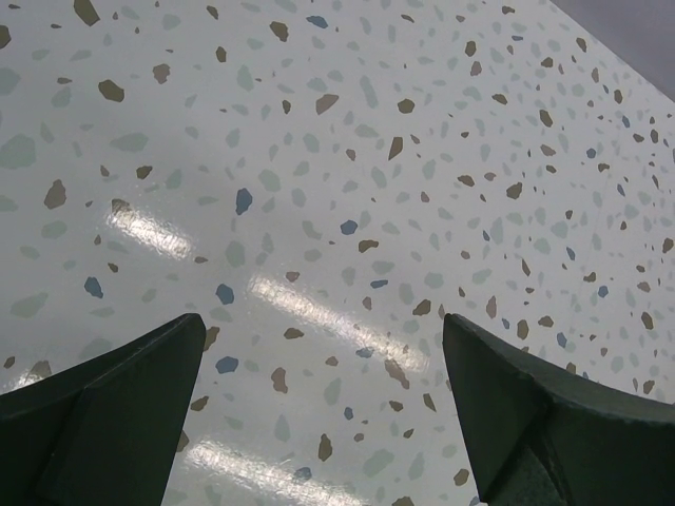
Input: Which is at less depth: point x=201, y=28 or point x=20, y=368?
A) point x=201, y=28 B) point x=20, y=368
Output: B)
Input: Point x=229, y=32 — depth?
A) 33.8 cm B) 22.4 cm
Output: A)
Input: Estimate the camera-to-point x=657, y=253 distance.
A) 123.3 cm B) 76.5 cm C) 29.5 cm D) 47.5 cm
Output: D)
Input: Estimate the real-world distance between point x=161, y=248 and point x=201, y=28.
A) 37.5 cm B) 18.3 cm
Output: B)
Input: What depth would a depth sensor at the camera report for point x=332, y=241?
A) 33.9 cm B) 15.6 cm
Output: A)
